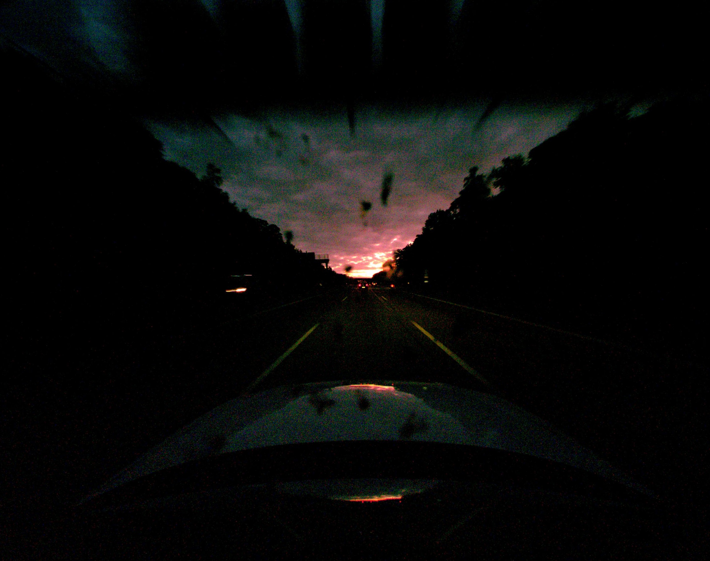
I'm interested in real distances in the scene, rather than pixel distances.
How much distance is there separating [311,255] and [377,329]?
4976 centimetres

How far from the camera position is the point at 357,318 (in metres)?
10.9

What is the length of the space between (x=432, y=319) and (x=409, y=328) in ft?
7.08

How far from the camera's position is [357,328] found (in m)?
8.41

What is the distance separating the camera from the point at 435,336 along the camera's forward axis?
7.00 meters

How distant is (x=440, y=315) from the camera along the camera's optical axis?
36.2ft

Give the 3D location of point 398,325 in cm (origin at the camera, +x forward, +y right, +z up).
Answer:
(879, 128, -153)

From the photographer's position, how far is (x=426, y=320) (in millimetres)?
9645

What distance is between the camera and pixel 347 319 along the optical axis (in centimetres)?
1035

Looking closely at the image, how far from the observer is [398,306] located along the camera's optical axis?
15.3 meters

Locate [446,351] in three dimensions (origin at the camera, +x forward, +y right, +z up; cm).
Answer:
(560, 182, -150)

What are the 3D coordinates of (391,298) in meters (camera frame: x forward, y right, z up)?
(21.58, 2.56, -1.60)

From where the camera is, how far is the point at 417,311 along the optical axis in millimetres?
12699

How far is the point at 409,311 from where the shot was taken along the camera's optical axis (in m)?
12.6
